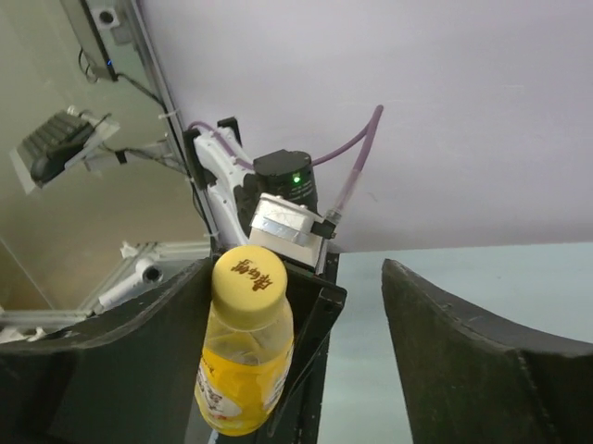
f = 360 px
Q1. how far apart the spot at 369,324 and the yellow cap at 248,275
(Unit: millimeters) Return JSON.
A1. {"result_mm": 583}

Q2. How much farther into the scene does the spot at 369,324 lie than the spot at 410,366 in millimeters? Return JSON.
A2. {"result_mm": 570}

Q3. dist the spot at 512,132 to the spot at 435,191 in millimeters? Return JSON.
A3. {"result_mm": 190}

Q4. More than 200 millimeters between the camera and the yellow cap at 248,275? Return JSON.
A4. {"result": false}

Q5. Estimate how far from the lens the spot at 512,132 is. (Unit: millimeters) Return JSON.
A5. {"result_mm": 725}

Q6. How far from the camera would you say the spot at 477,136 is in millimeters? Return JSON.
A6. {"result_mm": 741}

Q7. is the spot at 354,255 further away than 460 millimeters from cam
Return JSON.
A7. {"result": true}

